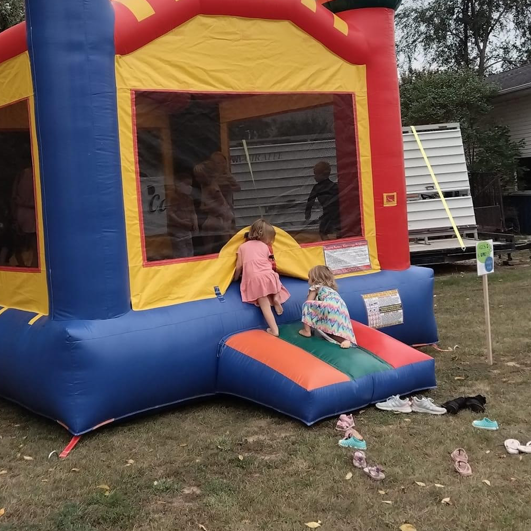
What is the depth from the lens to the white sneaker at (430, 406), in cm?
535.2
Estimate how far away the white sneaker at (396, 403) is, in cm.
539.5
